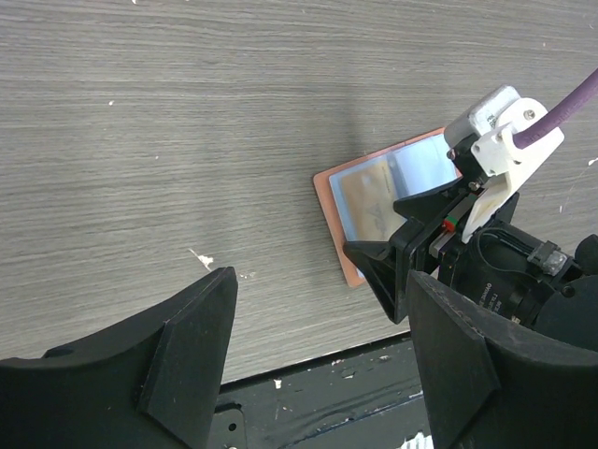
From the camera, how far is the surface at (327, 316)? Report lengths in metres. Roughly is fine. about 0.35 metres
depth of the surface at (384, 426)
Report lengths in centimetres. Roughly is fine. about 38 centimetres
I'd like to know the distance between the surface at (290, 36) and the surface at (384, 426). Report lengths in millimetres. about 361 millimetres
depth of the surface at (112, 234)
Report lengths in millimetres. about 288 millimetres
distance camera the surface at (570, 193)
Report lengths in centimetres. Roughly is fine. about 48 centimetres
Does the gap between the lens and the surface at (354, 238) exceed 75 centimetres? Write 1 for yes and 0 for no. 0
